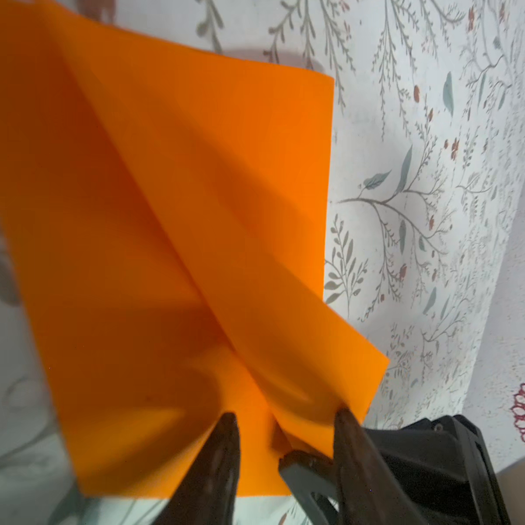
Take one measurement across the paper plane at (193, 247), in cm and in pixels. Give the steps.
Real size ≈ 15.8 cm
Opposite edges: (129, 32), (268, 496)
Size in the image = sqrt((268 - 129)^2 + (496 - 32)^2) = 484 px
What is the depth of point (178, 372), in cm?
8.5
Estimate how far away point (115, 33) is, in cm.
6.0
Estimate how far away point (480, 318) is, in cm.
54.5
